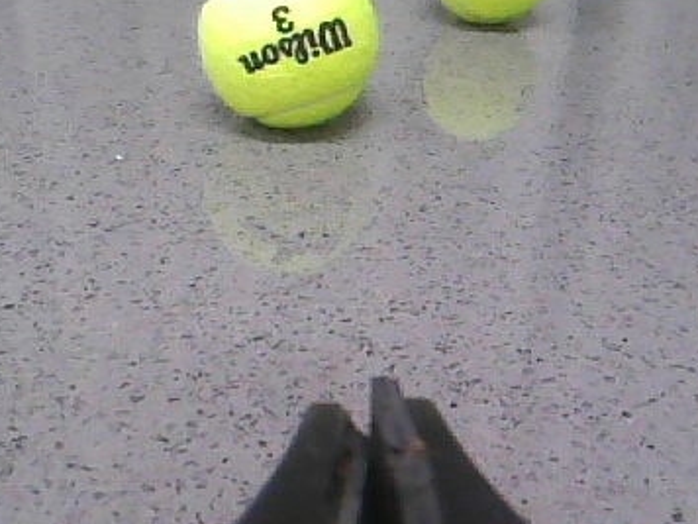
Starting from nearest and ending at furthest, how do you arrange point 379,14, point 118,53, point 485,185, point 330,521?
1. point 330,521
2. point 485,185
3. point 118,53
4. point 379,14

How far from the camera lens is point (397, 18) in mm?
516

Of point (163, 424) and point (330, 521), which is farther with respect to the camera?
point (163, 424)

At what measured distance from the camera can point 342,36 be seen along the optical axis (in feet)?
1.126

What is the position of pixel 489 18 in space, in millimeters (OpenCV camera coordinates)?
(73, -127, 498)

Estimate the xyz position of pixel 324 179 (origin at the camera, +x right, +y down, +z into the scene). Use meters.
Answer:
(-0.009, -0.029, 0.335)

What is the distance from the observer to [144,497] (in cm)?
19.8

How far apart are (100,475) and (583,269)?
153 millimetres

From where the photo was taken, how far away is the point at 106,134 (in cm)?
36.1

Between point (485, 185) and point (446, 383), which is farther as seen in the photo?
point (485, 185)

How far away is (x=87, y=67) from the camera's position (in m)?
0.426

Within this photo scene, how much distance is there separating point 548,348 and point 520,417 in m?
0.031

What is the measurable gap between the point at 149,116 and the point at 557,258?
175 mm

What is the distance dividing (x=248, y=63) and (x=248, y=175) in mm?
41

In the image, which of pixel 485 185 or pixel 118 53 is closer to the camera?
pixel 485 185

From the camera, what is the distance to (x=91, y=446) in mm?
211

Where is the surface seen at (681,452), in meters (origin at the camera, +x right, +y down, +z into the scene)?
(0.075, 0.043, 0.217)

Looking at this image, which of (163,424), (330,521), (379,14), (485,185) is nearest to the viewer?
(330,521)

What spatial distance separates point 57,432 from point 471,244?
139mm

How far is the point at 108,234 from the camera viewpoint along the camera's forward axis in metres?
0.294

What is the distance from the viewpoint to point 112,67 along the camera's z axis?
42.7 cm

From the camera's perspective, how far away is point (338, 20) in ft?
1.122

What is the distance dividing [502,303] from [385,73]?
0.194m
